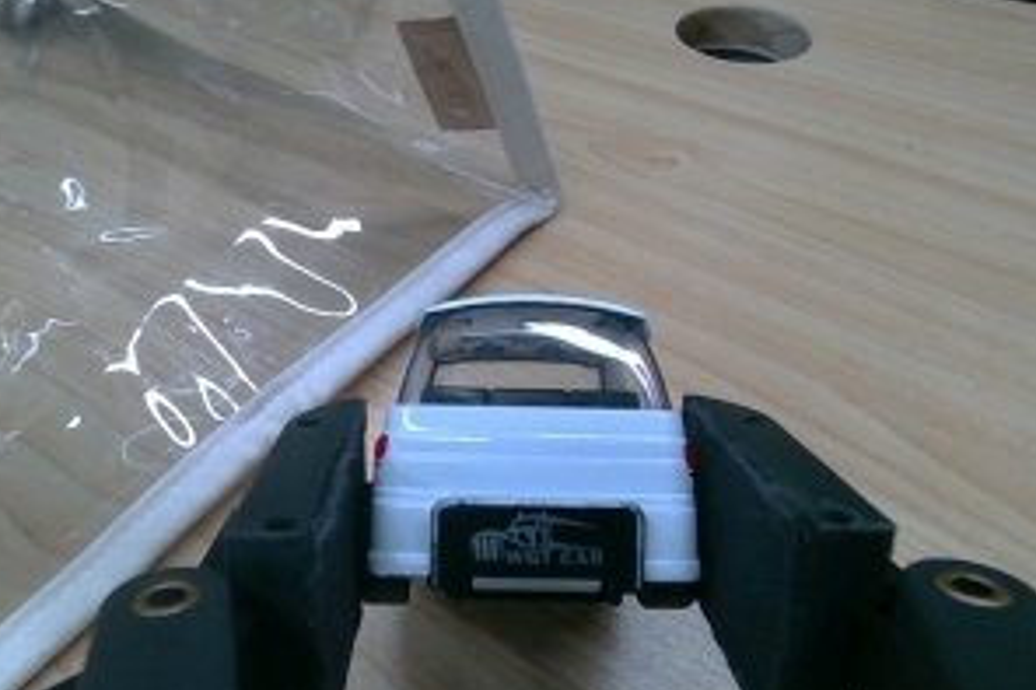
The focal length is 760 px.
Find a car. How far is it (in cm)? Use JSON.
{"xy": [530, 446], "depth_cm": 9.1}
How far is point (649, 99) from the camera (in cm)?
25.1
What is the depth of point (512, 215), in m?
0.206
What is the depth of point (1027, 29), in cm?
27.8
